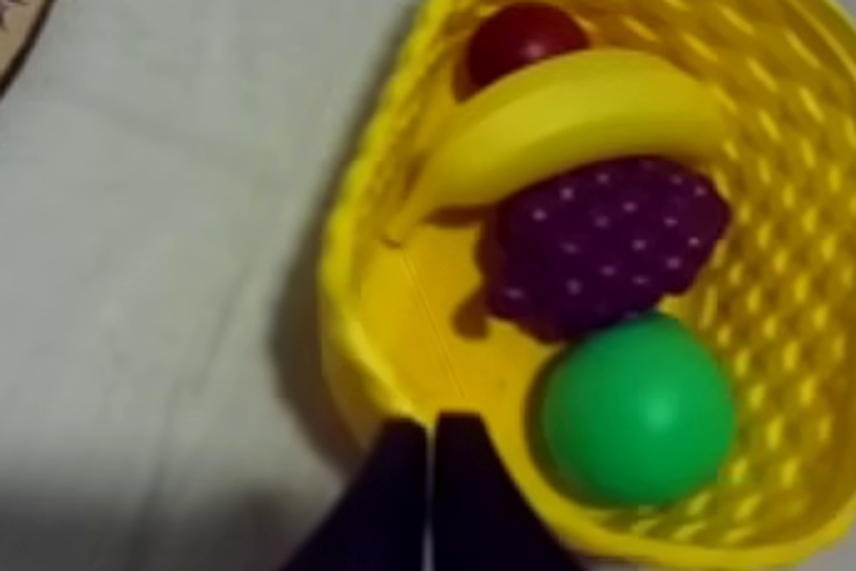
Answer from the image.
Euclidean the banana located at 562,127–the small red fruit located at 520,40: 1.8 inches
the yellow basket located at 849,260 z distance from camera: 12.5 inches
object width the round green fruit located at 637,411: 2.8 inches
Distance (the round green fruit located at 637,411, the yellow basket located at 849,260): 3.7 inches
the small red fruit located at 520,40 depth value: 13.5 inches
